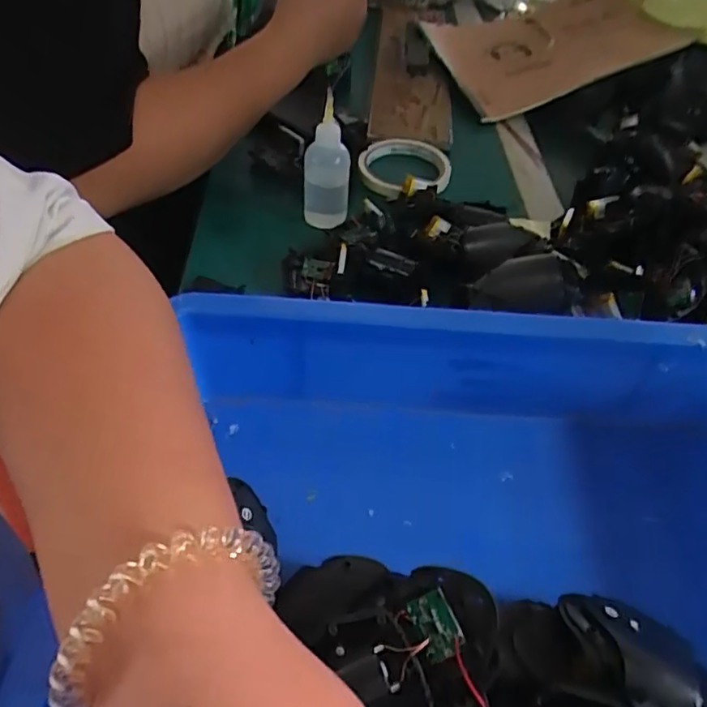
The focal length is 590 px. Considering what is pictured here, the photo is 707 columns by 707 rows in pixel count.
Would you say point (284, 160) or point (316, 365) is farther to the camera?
point (284, 160)

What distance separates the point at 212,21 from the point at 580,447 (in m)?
0.498

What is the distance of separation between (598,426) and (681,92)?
1.854ft

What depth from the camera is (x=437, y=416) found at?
0.374 meters

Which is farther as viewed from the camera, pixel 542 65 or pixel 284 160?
pixel 542 65

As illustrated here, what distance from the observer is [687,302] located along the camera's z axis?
449 mm

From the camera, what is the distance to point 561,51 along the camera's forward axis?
28.85 inches

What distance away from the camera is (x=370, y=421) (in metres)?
0.370

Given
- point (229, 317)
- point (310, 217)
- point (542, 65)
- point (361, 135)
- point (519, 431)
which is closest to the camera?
point (229, 317)

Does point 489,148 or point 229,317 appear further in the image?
point 489,148

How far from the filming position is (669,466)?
35.1cm

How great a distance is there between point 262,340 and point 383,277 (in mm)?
142

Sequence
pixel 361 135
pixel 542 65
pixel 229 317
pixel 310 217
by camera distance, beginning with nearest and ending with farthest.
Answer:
pixel 229 317, pixel 310 217, pixel 361 135, pixel 542 65

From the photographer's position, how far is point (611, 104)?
2.351 ft

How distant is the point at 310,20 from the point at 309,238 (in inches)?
11.53

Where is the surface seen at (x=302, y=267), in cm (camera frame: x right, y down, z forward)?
(-4.0, -6.8, 47.0)

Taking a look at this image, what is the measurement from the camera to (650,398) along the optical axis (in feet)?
1.172

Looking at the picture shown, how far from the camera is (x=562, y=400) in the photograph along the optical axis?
36.1 cm

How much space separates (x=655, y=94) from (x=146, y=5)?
0.593 m

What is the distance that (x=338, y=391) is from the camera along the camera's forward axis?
36.4 centimetres

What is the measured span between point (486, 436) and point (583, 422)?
0.060 meters

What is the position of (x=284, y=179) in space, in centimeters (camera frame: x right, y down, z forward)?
(-6.5, -16.4, 55.7)

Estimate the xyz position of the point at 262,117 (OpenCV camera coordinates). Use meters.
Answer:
(-0.088, -0.228, 0.572)
